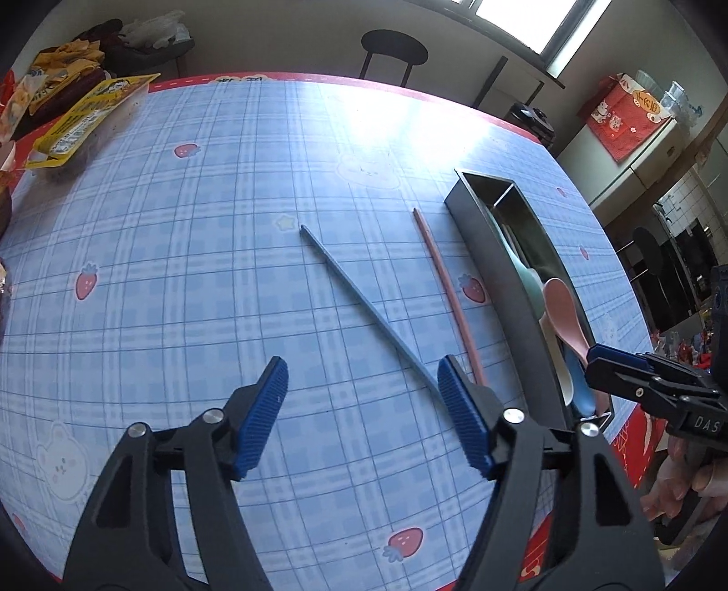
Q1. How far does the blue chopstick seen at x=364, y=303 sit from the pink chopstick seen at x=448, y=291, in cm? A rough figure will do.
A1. 7

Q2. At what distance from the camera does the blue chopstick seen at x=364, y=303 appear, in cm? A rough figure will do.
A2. 19

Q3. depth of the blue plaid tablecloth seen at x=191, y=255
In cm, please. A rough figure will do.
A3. 17

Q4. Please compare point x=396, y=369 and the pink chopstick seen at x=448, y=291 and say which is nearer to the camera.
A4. point x=396, y=369

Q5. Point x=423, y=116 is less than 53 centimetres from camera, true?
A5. Yes.

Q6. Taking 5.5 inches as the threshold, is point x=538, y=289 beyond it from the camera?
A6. Yes.

